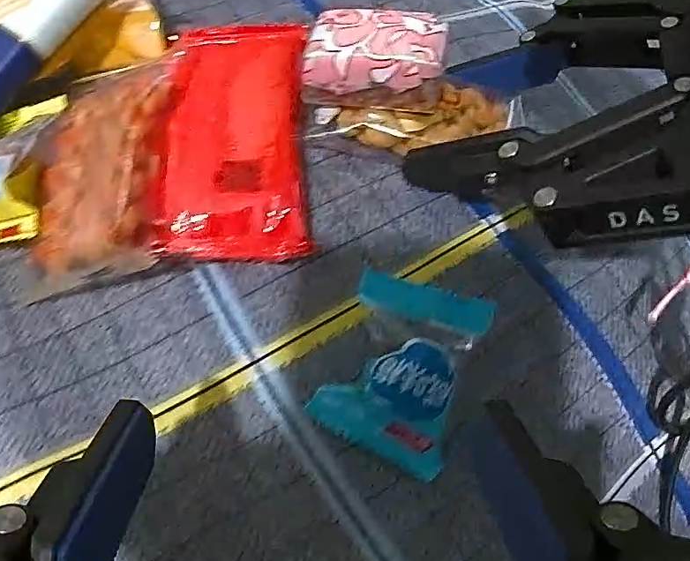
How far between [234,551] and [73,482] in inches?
2.89

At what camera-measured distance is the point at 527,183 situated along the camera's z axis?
0.509 feet

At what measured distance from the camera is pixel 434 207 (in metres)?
0.201

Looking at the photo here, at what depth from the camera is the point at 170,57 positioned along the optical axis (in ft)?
0.639

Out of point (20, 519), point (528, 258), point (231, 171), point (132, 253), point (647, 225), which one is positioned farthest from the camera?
point (528, 258)

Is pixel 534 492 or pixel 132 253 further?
pixel 132 253

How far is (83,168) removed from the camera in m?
0.157

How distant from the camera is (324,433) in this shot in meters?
0.158

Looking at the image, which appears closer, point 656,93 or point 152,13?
point 656,93

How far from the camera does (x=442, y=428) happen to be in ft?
0.490

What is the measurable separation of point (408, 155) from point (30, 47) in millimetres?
147

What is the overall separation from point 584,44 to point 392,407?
15.5 cm

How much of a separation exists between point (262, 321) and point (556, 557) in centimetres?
12.0

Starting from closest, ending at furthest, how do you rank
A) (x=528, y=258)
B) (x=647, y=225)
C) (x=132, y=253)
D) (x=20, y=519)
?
1. (x=20, y=519)
2. (x=647, y=225)
3. (x=132, y=253)
4. (x=528, y=258)

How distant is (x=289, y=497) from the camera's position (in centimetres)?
14.8

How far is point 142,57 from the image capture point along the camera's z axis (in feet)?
0.657

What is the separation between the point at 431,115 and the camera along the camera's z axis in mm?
200

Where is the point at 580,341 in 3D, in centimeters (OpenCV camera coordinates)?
(8.7, 2.3, 18.7)

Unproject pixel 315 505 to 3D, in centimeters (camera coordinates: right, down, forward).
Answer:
(-0.8, 6.6, 14.8)

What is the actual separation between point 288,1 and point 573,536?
253 millimetres

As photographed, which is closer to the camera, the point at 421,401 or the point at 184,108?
the point at 421,401

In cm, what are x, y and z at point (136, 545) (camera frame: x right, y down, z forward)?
(-5.8, 7.5, 13.2)

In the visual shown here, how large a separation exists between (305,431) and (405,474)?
1.31 inches
